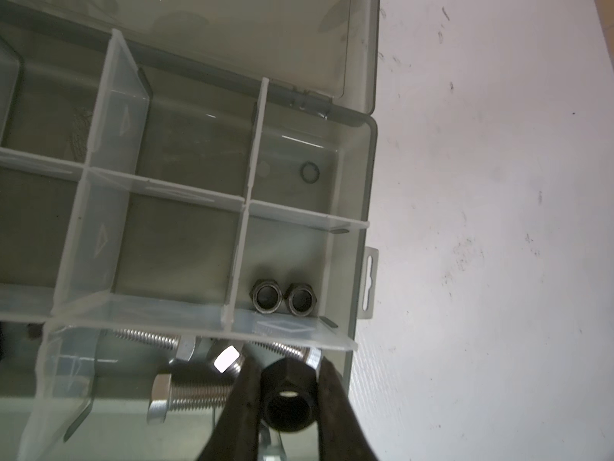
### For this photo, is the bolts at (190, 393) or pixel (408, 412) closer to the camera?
It's the bolts at (190, 393).

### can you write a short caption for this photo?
a clear plastic organizer with metal hardware sits on a whitish surface below a gripper.

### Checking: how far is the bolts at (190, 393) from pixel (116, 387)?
They're about 4.7 cm apart.

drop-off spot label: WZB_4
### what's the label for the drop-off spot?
WZB_4

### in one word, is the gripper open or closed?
closed

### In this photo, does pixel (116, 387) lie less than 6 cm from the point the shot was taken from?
No.

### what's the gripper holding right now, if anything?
a dark hex nut

